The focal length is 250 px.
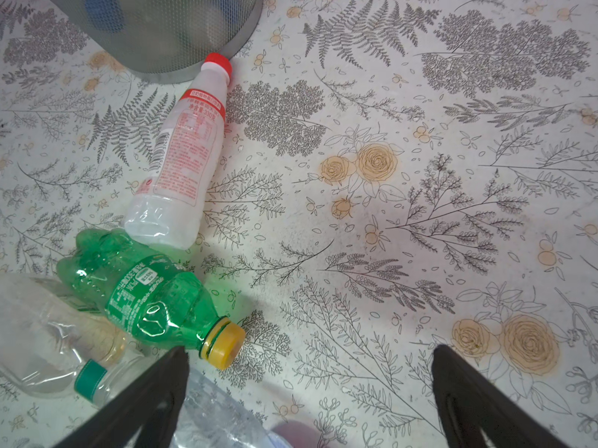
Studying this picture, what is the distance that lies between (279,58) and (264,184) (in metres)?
0.15

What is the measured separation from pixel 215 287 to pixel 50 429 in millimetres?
187

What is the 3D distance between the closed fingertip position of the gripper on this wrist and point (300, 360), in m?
0.13

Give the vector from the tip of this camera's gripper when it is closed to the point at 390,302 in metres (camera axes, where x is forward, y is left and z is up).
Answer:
(0.115, -0.074, -0.013)

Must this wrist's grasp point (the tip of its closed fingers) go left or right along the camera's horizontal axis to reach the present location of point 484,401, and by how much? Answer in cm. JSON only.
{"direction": "right", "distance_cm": 4.7}

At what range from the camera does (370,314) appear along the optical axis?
0.21m

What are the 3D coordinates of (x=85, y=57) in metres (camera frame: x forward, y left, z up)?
(0.366, 0.303, 0.223)

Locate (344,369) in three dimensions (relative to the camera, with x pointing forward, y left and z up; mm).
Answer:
(205, -37, -110)

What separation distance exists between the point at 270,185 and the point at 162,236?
106mm

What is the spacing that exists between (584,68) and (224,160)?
0.37 metres

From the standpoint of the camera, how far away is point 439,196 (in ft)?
0.73

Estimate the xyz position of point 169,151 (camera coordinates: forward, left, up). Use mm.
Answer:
(220, 111, 58)

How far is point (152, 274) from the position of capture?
7.79 inches

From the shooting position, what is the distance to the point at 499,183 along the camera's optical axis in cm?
21.6

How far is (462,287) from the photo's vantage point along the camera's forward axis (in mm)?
203

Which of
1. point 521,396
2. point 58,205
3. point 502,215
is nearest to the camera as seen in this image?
point 521,396

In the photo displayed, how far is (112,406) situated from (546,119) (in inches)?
13.65

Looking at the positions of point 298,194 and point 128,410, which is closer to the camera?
point 128,410

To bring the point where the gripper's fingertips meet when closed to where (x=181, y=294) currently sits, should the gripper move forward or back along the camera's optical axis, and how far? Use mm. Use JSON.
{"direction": "forward", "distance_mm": 101}

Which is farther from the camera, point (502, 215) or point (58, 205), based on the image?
point (58, 205)

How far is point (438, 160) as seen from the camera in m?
0.23

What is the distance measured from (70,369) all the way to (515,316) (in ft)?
1.12

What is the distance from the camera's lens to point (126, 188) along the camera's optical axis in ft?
0.96

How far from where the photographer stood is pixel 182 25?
0.26m

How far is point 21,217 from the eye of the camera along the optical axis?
1.024ft

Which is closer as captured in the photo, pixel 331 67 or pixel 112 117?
pixel 331 67

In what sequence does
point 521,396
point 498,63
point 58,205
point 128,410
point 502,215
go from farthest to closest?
point 58,205 → point 498,63 → point 502,215 → point 521,396 → point 128,410
